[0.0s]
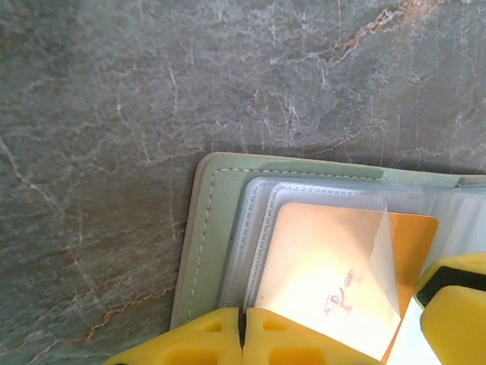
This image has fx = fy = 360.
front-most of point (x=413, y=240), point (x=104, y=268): point (x=104, y=268)
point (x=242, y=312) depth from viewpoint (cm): 10
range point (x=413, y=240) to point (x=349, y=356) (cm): 7
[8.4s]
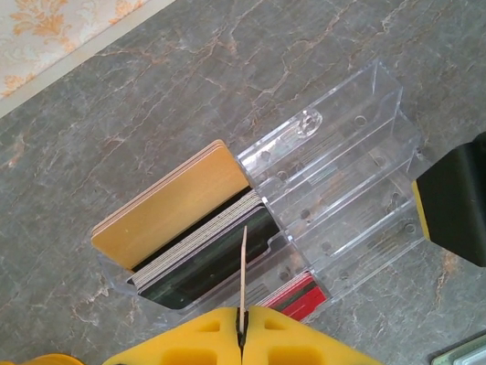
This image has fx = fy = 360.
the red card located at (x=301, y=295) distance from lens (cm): 23
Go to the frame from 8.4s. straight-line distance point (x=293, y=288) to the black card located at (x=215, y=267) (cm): 5
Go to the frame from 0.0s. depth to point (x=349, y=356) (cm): 7
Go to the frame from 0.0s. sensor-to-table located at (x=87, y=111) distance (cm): 6
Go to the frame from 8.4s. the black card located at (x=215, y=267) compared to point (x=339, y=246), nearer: black card located at (x=215, y=267)
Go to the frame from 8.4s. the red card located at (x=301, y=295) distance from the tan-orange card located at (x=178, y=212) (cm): 10
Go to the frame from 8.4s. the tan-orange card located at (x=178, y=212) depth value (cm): 19
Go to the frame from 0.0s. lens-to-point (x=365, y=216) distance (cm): 11
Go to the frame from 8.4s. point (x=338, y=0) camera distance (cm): 34
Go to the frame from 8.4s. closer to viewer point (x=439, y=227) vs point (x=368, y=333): point (x=439, y=227)
